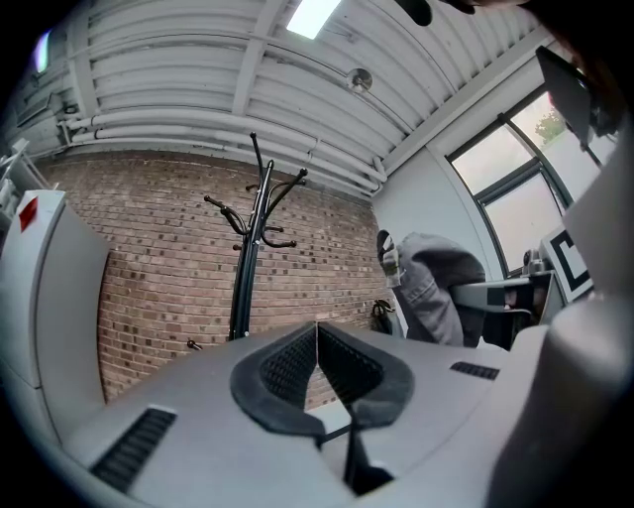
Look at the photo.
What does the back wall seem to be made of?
The back wall seems to be made of brick.
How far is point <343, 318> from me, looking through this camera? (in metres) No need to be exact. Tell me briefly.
Approximately 1.2 metres.
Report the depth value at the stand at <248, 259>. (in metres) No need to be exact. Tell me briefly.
Its depth is about 0.4 metres.
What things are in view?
In view are a coat rack, a brick wall, a pale cabinet, a window, a ceiling light, pipes, a draped grey garment and the gripper.
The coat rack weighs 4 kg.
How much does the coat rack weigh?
The coat rack weighs 4 kg.
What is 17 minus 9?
It's 8
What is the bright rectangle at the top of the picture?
A ceiling light
